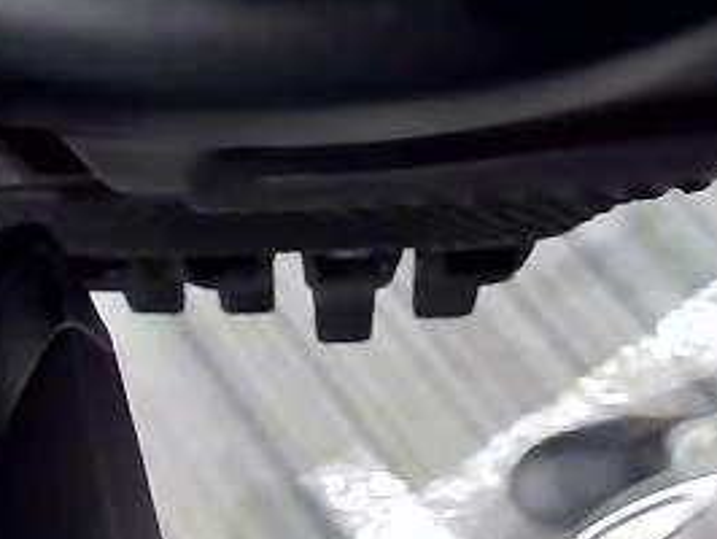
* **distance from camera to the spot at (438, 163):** 66 mm
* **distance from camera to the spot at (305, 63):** 51 mm
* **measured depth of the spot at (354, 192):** 70 mm
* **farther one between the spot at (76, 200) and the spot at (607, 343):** the spot at (607, 343)
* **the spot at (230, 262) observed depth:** 106 mm
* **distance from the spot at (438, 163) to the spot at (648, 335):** 549 mm
